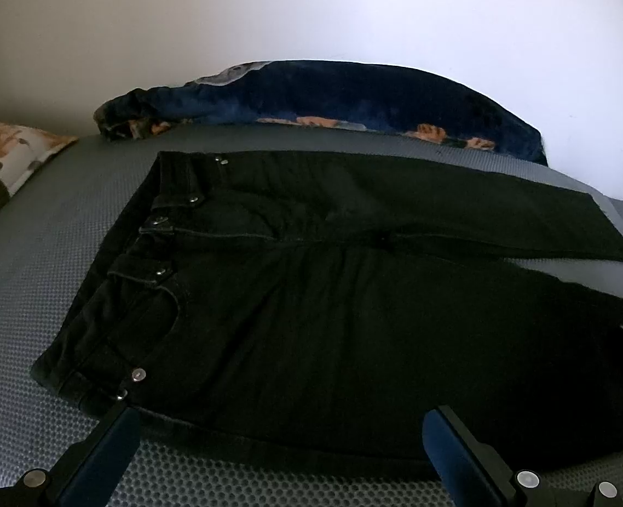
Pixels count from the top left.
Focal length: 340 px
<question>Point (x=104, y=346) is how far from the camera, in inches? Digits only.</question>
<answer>8.2</answer>
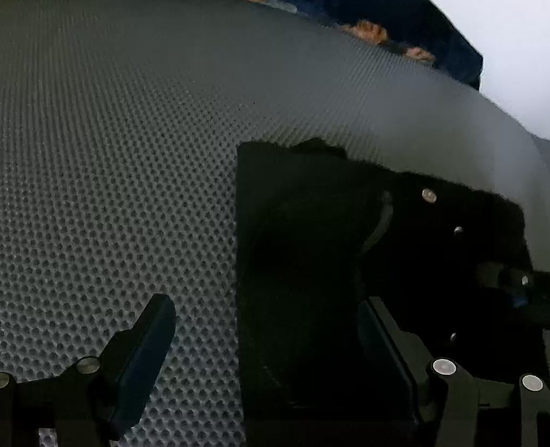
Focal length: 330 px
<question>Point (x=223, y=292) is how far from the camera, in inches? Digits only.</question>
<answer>6.8</answer>
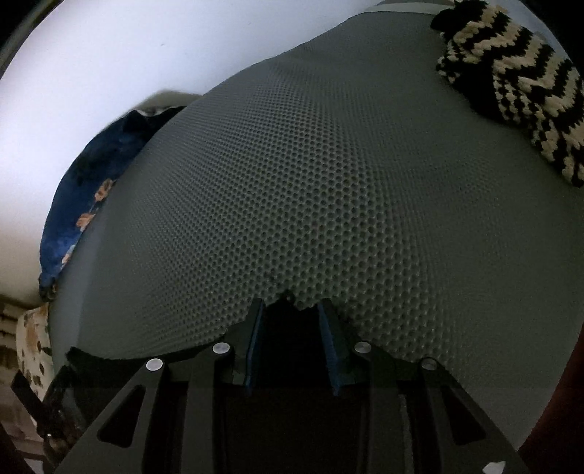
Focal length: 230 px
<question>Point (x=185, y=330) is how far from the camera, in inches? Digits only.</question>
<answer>6.2</answer>
